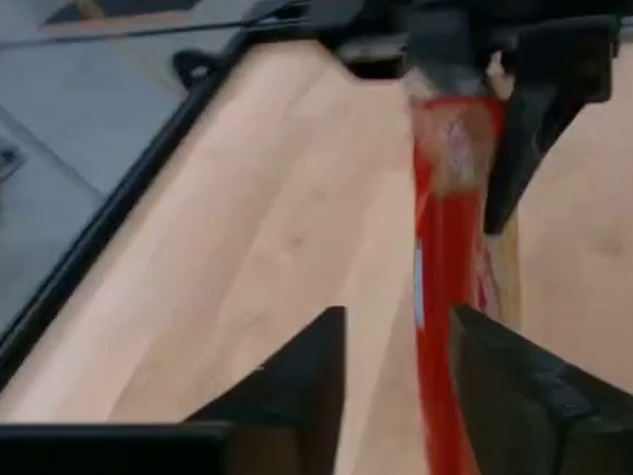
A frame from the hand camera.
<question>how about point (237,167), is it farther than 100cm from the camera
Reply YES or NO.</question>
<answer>NO.</answer>
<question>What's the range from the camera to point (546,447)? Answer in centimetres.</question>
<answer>6.1</answer>
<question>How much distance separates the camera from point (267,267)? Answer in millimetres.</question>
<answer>392</answer>
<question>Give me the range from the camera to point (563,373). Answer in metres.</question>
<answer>0.067</answer>
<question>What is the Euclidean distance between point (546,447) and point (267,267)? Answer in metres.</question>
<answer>0.339</answer>
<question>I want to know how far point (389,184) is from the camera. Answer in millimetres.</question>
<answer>407</answer>
